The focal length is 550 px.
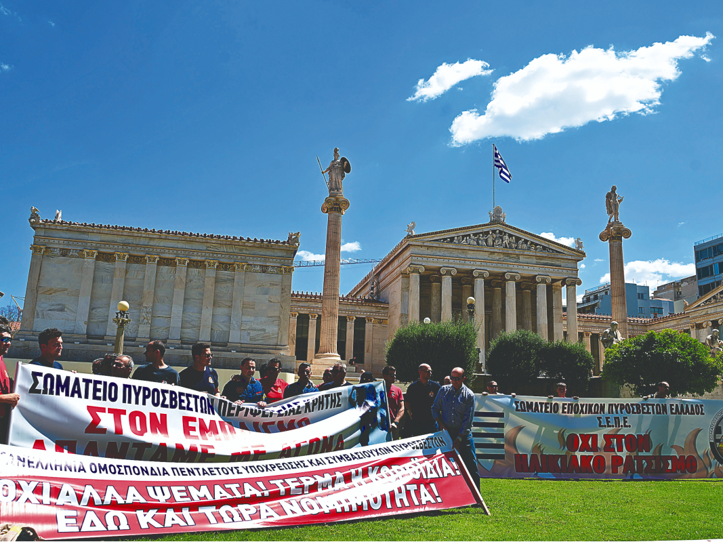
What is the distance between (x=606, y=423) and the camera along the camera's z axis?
37.0 feet

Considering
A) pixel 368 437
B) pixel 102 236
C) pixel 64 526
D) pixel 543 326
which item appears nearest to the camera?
pixel 64 526

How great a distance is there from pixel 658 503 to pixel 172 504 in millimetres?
7314

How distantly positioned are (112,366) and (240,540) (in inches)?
132

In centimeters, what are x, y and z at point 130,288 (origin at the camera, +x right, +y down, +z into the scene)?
(-1274, 100, 3076)

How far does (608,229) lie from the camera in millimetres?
42141

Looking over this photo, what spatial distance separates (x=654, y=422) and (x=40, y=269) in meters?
29.8

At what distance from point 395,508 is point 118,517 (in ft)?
10.6

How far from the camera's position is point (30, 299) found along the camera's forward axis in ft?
96.1

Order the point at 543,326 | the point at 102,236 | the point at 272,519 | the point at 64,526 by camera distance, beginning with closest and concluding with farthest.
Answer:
the point at 64,526, the point at 272,519, the point at 102,236, the point at 543,326

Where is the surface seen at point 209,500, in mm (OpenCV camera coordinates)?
(-1648, 2493, 6047)

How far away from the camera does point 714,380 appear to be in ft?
81.8

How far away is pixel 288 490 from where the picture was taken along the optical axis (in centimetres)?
652

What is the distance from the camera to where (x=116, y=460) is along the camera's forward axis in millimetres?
6046

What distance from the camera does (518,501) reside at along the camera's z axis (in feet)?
27.9

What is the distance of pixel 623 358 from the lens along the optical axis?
2614 centimetres

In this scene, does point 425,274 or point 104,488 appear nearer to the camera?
point 104,488

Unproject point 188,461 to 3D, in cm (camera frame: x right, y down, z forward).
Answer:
(-207, 228, 664)

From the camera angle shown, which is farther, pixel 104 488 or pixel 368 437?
pixel 368 437

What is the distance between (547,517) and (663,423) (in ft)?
17.7

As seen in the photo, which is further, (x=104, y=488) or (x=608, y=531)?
(x=608, y=531)

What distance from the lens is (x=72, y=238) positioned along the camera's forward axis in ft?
99.6

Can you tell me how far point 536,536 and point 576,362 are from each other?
93.5ft
